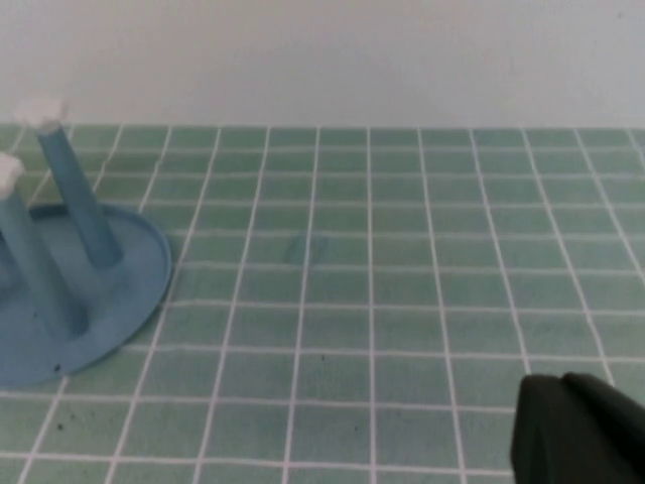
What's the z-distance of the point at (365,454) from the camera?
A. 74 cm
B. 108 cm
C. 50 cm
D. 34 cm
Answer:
D
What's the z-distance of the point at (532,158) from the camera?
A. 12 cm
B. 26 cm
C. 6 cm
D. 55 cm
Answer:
D
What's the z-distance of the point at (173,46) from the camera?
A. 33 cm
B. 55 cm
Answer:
B
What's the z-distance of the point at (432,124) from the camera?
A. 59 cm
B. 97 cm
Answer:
A
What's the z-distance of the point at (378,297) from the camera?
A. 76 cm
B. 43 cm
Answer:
B
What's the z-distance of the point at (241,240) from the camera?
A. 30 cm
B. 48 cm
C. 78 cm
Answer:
B
